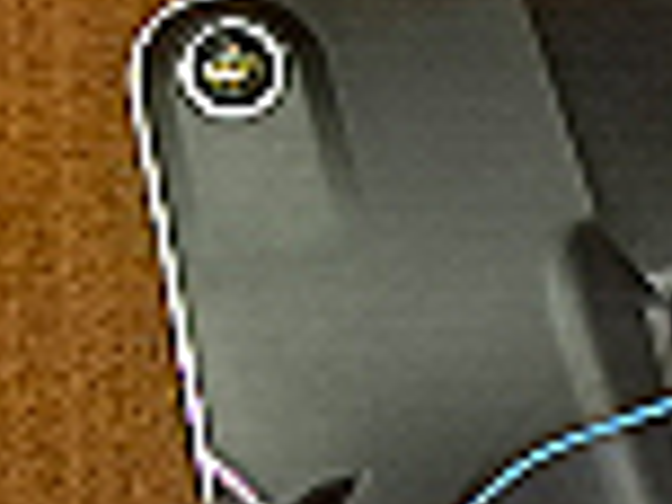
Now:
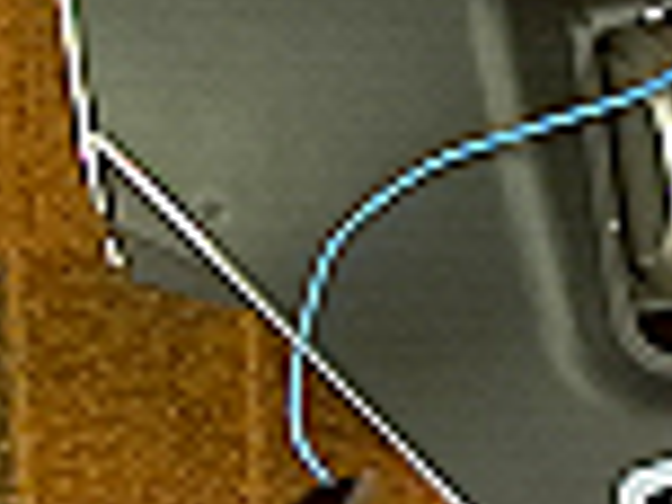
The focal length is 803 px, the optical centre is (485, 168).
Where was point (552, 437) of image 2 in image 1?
out of view
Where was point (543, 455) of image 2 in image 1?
out of view
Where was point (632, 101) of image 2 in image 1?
out of view
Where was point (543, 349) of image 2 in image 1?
out of view
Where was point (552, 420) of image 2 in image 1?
out of view
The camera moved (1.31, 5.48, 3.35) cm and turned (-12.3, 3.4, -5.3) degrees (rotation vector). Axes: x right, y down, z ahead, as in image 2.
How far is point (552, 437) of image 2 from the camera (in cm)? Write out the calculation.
In image 1: out of view, so can't triangulate
Depth ~ 38.8 cm
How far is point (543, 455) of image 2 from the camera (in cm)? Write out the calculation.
In image 1: out of view, so can't triangulate
Depth ~ 38.7 cm
